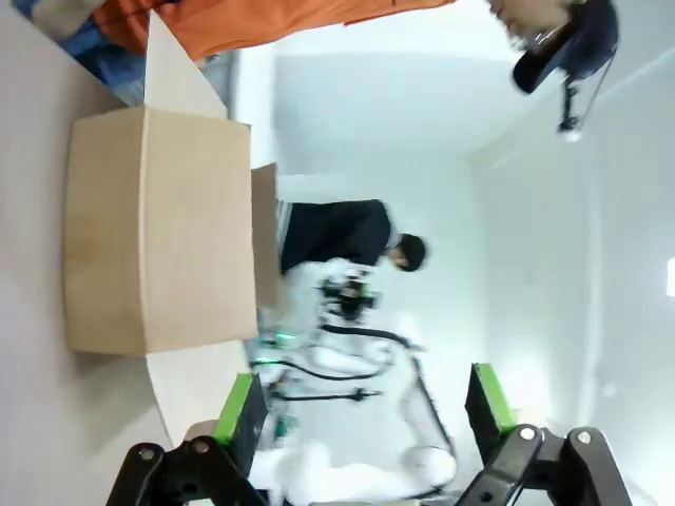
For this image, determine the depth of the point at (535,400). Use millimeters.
2357 mm
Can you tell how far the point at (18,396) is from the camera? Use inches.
9.2 in
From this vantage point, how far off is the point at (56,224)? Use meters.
0.310 m
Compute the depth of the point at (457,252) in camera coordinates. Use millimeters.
3125 mm
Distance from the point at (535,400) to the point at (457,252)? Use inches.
54.0 in
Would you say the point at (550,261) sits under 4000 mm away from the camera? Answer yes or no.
yes
